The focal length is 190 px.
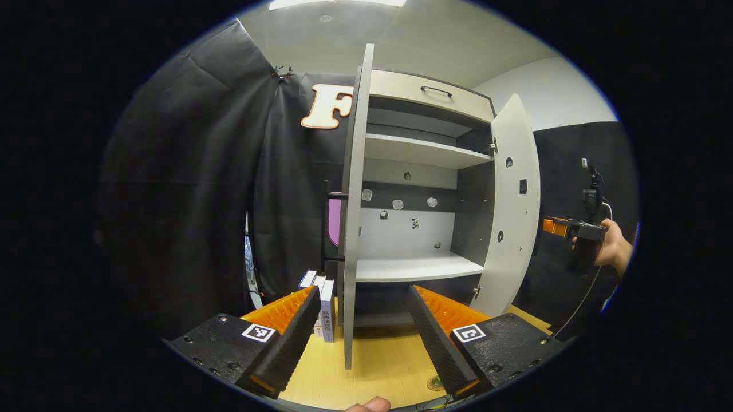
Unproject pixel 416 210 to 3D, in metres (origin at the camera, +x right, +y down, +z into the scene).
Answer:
(0.215, 0.006, 0.748)

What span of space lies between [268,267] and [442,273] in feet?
2.367

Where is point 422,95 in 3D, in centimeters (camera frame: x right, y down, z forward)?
(18.0, -41.0, 45.5)

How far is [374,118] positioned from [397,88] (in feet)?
0.631

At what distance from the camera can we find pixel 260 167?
67.6 cm

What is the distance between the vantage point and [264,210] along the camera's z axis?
69.8 centimetres

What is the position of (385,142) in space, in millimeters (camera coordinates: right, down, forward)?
(58, -223, 503)

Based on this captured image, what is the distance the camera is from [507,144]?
41.9cm

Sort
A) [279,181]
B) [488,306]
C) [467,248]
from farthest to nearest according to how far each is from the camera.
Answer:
[279,181], [467,248], [488,306]

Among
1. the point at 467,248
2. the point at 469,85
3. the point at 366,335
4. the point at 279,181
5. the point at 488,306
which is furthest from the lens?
the point at 469,85

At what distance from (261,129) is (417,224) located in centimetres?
83.5

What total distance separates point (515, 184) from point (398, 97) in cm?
45.7

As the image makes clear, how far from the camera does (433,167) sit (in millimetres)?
738

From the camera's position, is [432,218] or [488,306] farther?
[432,218]

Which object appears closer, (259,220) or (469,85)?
(259,220)

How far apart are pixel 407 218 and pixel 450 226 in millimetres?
226

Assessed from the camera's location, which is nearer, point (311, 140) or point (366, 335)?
point (366, 335)

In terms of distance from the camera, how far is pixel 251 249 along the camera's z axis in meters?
0.692

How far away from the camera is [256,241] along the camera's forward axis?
27.25 inches

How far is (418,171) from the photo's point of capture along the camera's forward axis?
73.4 cm

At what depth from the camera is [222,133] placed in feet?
1.346

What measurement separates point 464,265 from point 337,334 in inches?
22.03

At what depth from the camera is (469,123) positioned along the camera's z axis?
532 millimetres
